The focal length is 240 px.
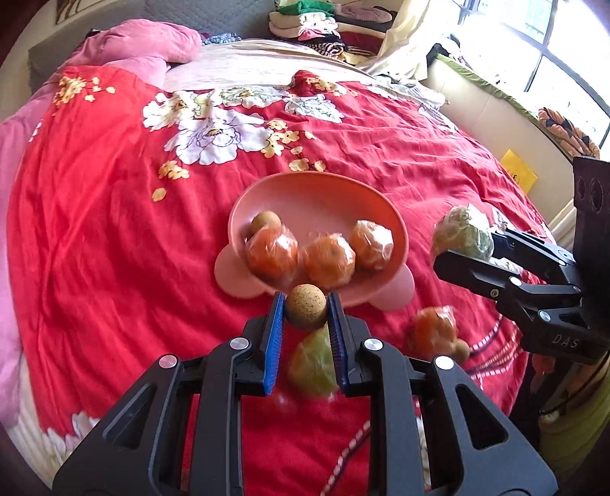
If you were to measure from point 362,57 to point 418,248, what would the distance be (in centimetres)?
175.9

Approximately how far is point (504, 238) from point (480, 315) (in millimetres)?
98

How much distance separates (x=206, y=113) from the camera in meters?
0.32

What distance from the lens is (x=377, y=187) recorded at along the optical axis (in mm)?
264

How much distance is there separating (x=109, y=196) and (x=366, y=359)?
294mm

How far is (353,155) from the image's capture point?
284mm

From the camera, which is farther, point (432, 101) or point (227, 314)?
point (432, 101)

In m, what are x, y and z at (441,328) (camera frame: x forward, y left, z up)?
(0.150, -0.105, -0.064)

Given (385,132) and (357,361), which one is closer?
(357,361)

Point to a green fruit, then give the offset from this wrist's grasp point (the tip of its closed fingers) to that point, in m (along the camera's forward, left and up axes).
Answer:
(313, 366), offset (-0.005, -0.005, -0.037)

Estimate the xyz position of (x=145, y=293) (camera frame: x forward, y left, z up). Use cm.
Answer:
(15.6, 12.8, -4.0)

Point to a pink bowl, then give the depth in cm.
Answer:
(316, 194), 23.0 cm

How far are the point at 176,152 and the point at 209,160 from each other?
53 millimetres

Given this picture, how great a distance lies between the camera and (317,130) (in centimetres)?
31.2

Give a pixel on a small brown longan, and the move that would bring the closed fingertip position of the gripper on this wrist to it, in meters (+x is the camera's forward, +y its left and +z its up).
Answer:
(266, 220), offset (0.062, 0.031, 0.054)

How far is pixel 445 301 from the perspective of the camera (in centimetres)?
18.8

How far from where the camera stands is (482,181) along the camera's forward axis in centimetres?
32.9

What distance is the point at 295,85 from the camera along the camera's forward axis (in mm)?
439

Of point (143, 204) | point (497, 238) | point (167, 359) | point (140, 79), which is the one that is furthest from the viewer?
point (140, 79)

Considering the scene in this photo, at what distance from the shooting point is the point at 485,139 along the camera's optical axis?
1.19 metres
